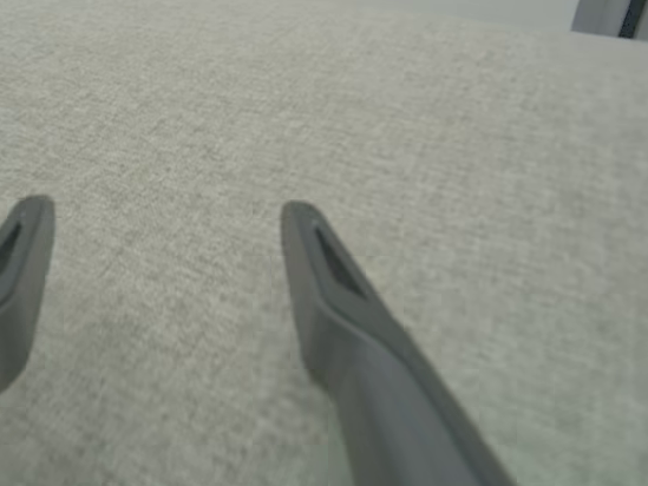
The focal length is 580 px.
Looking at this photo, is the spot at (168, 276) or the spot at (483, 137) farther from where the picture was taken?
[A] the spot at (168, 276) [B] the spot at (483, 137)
B
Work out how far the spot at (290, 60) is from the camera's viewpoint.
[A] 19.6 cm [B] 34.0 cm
A
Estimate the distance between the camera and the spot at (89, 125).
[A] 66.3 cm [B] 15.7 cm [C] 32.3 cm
B
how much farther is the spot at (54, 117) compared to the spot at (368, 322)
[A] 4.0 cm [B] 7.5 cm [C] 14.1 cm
B
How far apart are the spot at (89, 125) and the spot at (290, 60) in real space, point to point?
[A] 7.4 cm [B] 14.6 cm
A
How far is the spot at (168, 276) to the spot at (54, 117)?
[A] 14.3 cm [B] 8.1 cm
B
